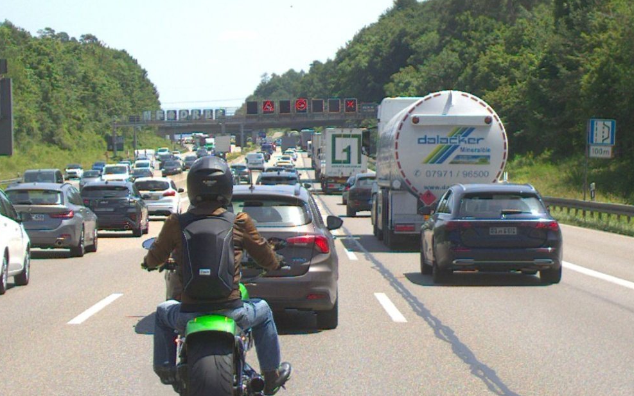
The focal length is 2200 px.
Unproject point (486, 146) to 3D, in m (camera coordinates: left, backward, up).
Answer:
(-3.52, -45.68, 1.05)

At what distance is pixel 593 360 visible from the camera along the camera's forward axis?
18.6 m

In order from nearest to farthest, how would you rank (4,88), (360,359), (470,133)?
(360,359) < (470,133) < (4,88)

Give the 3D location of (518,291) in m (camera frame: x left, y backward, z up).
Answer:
(-2.69, -29.38, -1.24)

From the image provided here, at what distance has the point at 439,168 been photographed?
45.8m

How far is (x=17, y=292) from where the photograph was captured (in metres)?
28.7

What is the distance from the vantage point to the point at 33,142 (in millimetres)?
56581

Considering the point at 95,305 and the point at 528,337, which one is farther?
the point at 95,305

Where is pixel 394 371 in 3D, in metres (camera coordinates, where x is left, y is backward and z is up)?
(-0.62, -17.58, -1.38)

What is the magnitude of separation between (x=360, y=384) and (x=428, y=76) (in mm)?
29671

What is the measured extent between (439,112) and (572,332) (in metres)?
24.0

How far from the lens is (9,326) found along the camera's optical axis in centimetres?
2251

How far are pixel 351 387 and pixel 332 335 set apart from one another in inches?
208

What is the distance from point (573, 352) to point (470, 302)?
7201mm

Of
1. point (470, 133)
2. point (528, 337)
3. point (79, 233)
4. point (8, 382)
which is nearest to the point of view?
point (8, 382)

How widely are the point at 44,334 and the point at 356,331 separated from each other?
3075 mm

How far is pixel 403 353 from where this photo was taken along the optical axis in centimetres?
1937

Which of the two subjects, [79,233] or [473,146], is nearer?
[79,233]

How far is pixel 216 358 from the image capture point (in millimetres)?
11931

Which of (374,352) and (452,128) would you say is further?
(452,128)

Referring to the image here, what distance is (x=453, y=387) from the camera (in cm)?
1618

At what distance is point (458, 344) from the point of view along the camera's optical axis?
20.2 metres

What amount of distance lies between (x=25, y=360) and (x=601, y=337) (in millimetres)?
5778
